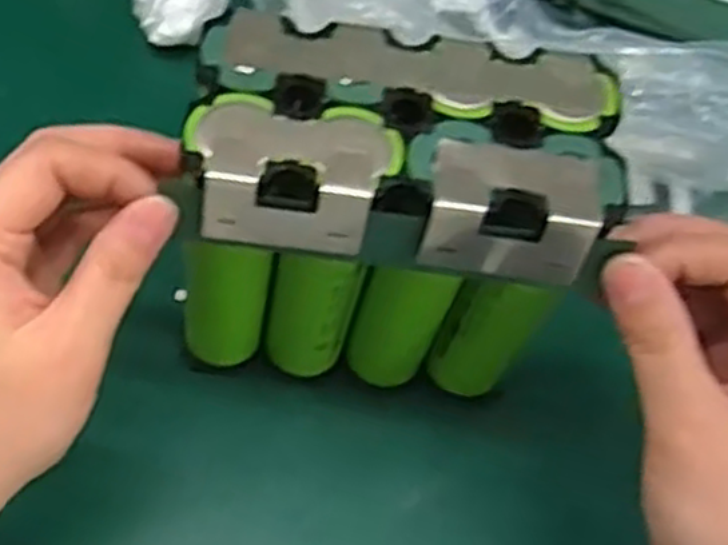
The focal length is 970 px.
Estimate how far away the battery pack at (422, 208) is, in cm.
36.0
